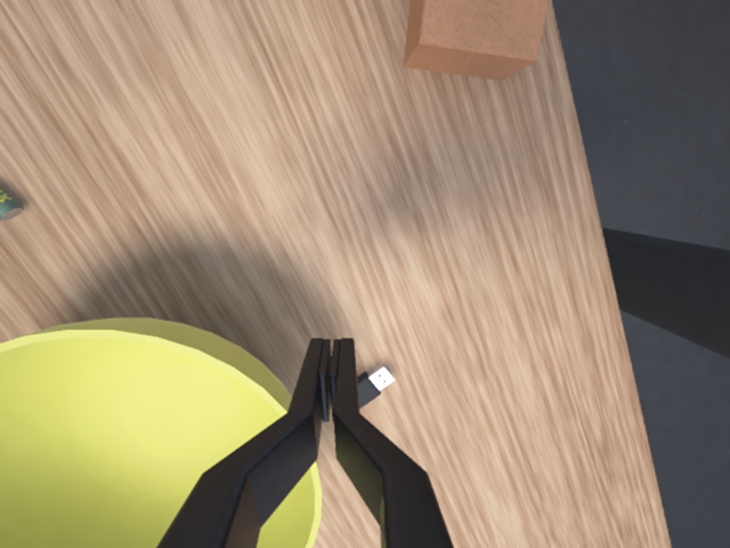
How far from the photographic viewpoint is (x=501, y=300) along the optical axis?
0.216m

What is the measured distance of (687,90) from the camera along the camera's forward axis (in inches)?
39.44

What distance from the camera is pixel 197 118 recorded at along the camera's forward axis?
0.563ft

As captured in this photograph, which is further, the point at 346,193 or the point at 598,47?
the point at 598,47

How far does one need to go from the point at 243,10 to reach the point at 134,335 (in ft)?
0.500

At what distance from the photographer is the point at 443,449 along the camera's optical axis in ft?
0.793

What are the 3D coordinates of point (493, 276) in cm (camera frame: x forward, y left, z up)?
(21.1, -7.9, -0.2)

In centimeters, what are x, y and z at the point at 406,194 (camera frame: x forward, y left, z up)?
(19.2, -2.3, 4.4)

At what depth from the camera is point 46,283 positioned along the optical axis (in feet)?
0.606

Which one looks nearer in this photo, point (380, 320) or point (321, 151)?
point (321, 151)

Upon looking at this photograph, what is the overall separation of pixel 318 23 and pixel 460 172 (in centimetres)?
10.3

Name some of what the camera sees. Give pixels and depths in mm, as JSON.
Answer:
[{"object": "bowl", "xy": [130, 433], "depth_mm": 209}, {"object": "USB stick", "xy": [373, 384], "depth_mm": 214}]

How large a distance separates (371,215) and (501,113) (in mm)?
89

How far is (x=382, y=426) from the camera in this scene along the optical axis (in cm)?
23.1

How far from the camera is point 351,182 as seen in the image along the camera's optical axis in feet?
0.615

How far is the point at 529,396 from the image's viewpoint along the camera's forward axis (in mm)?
238

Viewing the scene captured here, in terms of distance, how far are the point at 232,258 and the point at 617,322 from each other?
248mm

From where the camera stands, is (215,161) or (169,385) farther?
(169,385)
